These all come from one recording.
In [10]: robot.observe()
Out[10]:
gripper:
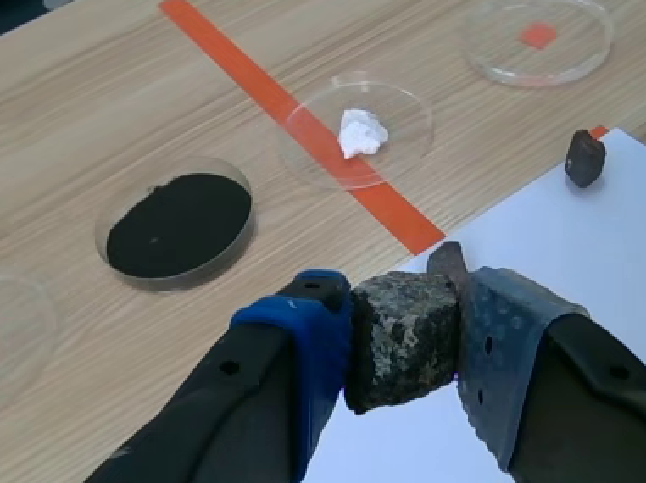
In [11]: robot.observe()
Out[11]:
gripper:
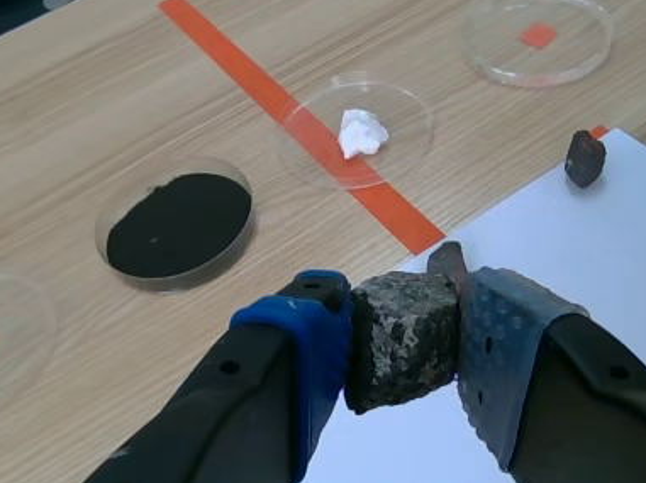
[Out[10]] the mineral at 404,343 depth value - 14 cm
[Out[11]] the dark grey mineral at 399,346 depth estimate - 14 cm
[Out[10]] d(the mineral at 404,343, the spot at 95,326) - 25 cm
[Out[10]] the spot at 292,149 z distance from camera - 40 cm
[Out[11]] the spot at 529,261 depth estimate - 32 cm
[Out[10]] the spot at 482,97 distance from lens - 41 cm
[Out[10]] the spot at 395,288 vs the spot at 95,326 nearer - the spot at 395,288
